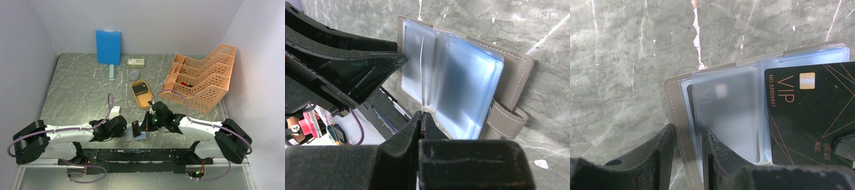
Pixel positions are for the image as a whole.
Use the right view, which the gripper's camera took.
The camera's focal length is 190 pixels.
Query: For the black VIP credit card at (x=812, y=114), what's the left/right correction for the gripper? Round it. Tell me briefly.
Result: Probably 9 centimetres right.
Query: Estimate depth: the black VIP credit card at (x=812, y=114). Round it. Tell me briefly.
Result: About 13 centimetres.
